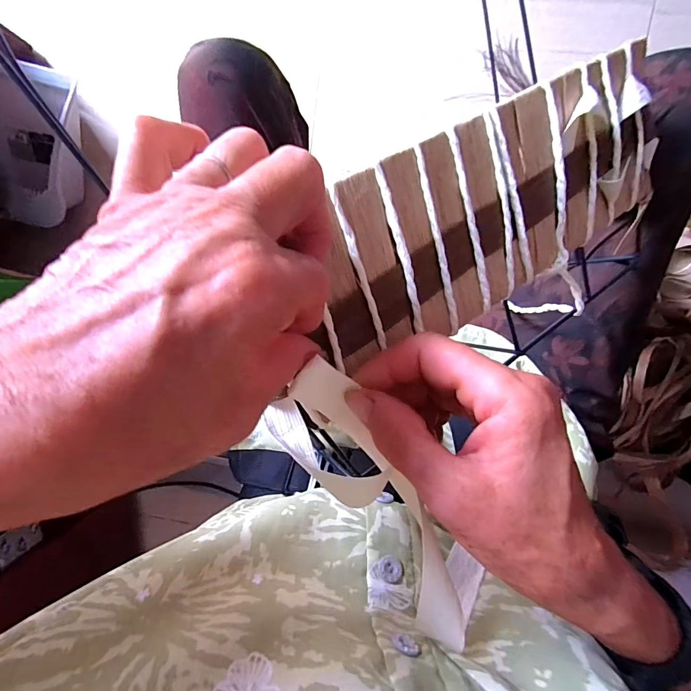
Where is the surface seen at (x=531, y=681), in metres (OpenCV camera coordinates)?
(0.075, 0.136, 0.155)

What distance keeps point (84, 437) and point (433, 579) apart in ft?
0.462

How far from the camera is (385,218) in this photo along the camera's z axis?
185mm

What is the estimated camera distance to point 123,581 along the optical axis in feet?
0.554

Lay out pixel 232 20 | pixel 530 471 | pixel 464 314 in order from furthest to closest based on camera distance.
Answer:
pixel 232 20, pixel 464 314, pixel 530 471

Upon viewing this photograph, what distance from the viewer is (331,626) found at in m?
0.168

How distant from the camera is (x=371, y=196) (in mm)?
179

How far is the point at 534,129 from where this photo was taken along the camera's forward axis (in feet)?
0.716

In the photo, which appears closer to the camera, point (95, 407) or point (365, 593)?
point (95, 407)

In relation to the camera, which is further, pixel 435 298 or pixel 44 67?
pixel 44 67

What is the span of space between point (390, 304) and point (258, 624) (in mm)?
152

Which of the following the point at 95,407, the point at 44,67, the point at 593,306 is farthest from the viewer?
the point at 44,67

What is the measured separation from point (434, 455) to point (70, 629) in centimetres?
15.4

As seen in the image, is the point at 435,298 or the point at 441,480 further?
the point at 435,298

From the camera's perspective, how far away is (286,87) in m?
0.383

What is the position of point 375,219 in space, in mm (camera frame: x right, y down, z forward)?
(14, -60, 184)

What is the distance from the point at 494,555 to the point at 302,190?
5.83 inches

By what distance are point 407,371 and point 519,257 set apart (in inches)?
4.66

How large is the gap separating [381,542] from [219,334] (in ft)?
0.527

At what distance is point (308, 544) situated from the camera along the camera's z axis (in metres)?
0.205

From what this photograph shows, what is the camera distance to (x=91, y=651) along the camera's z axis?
0.463 ft

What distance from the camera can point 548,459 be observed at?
137 millimetres

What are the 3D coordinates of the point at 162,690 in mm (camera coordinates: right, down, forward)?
(-62, 118, 132)
